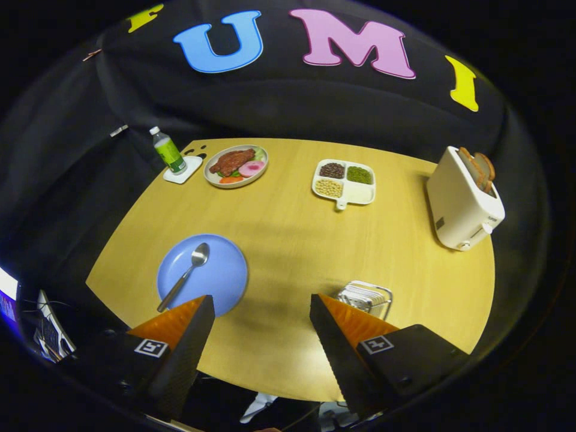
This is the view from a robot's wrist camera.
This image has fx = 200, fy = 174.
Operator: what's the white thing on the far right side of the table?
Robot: a toaster
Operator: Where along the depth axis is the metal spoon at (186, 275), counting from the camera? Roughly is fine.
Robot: 35cm
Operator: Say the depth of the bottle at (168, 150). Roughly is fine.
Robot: 52cm
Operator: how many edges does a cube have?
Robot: twelve
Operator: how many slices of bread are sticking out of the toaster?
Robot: two
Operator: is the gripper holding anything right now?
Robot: no, its fingers are open with nothing held between them.
